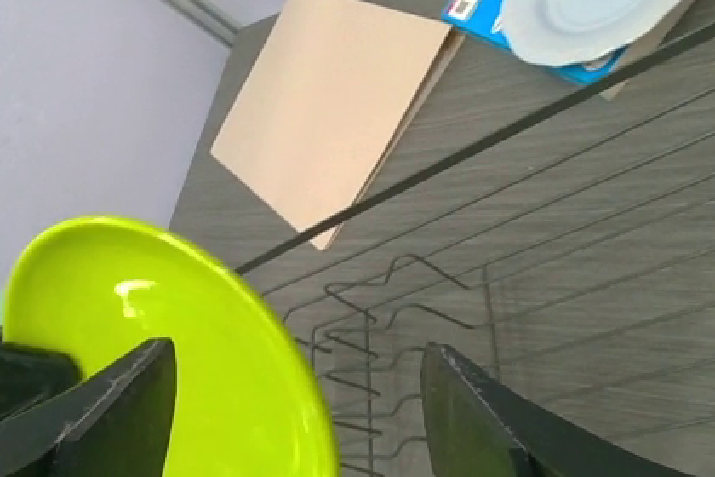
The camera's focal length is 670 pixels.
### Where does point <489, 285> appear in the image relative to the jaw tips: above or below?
Point <489, 285> appears above the jaw tips in the image.

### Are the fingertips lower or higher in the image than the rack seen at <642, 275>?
In the image, the fingertips appear lower than the rack seen at <642, 275>.

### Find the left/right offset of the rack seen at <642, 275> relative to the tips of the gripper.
Something like 0.208 m to the right.

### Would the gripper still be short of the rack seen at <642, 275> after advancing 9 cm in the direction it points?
yes

